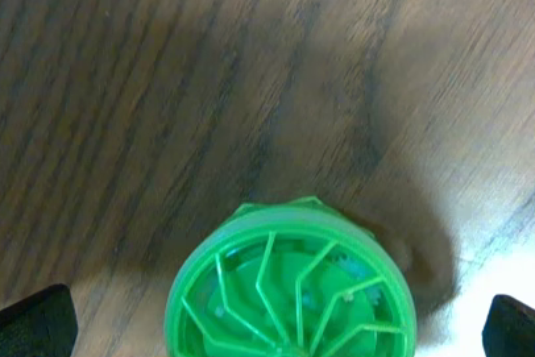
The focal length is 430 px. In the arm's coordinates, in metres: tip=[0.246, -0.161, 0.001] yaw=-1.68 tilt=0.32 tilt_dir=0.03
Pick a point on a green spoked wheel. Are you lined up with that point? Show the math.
Green spoked wheel: at (291, 316)
Going straight down, the gripper lands at: (275, 326)
Gap right in the picture ≈ 0.004 m
Gap up in the picture ≈ 0.008 m
Picture right, in the arm's axes = (cos(yaw), sin(yaw)) = (cos(-1.68), sin(-1.68)) = (-0.109, -0.994)
Picture up, in the arm's axes = (-sin(yaw), cos(yaw)) = (0.994, -0.109)
Move = gap right * picture right + gap up * picture up = 0.004 * (-0.109, -0.994) + 0.008 * (0.994, -0.109) = (0.008, -0.005) m
New position = tip + move = (0.246, -0.161) + (0.008, -0.005) = (0.254, -0.166) m
Length of the move = sqrt(0.008^2 + (-0.005)^2) = 0.009 m
Lined up (within 0.02 m)? 0.009 < 0.02, so yes
